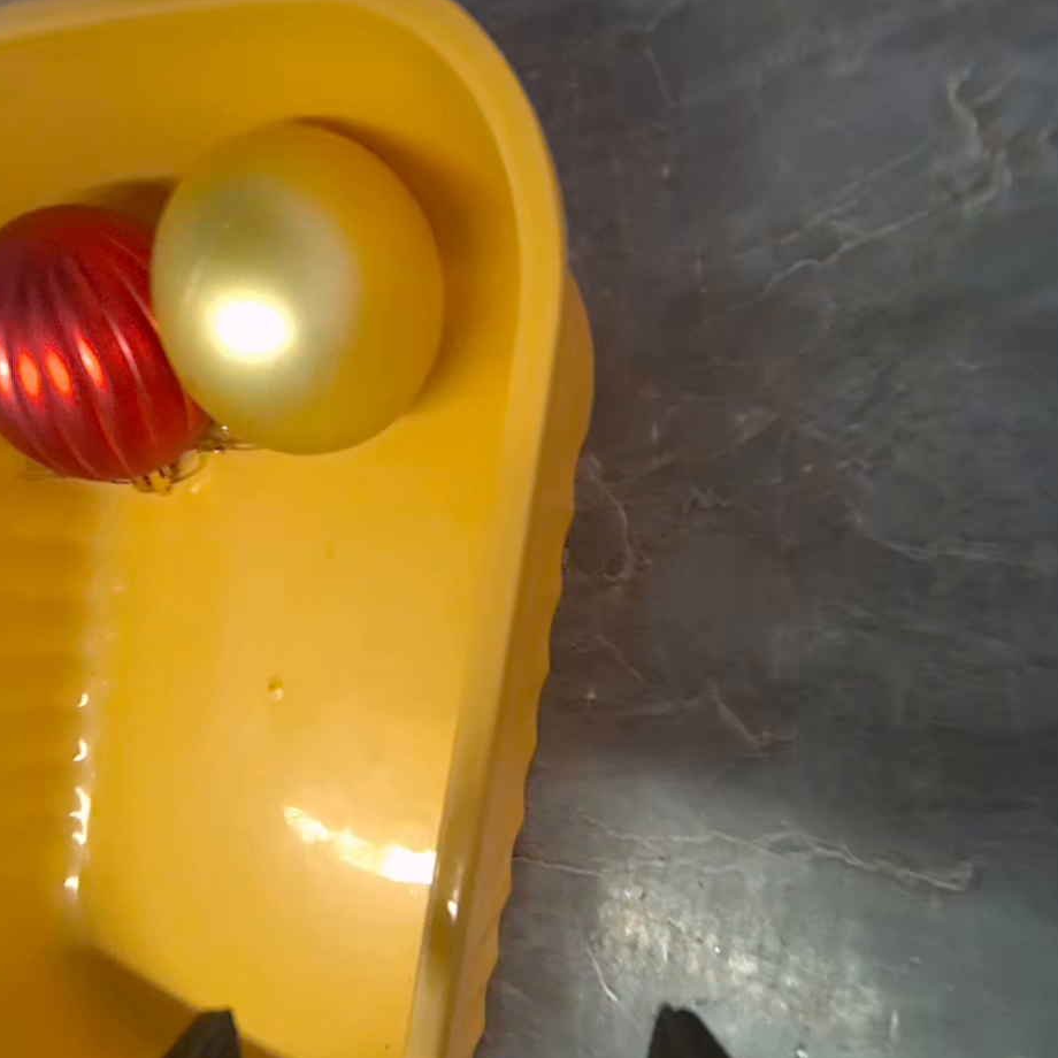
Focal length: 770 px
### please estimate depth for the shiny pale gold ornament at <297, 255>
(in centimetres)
About 13.7 centimetres from the camera.

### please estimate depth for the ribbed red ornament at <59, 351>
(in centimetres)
About 16.3 centimetres from the camera.

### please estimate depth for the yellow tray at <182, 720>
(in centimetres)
About 21.5 centimetres from the camera.

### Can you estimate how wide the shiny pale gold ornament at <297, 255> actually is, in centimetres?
It measures about 5.5 centimetres.

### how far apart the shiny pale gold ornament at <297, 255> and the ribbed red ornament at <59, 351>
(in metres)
Close to 0.061 metres.

